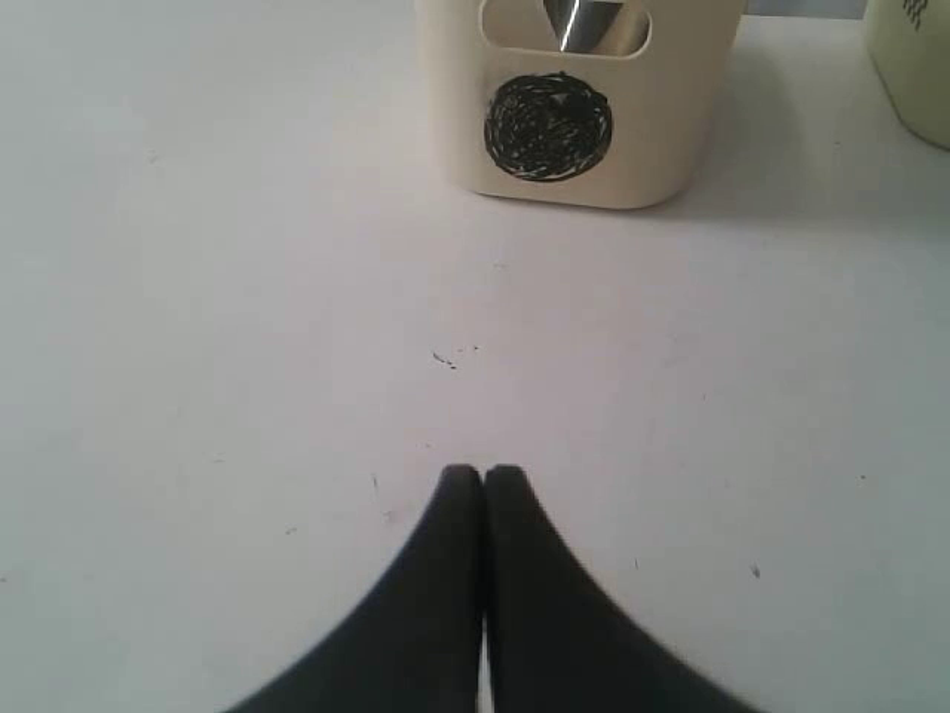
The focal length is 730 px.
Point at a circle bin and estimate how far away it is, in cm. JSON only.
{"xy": [539, 119], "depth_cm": 37.9}
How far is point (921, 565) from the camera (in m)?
0.261
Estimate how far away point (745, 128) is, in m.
0.505
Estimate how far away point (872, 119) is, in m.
0.517
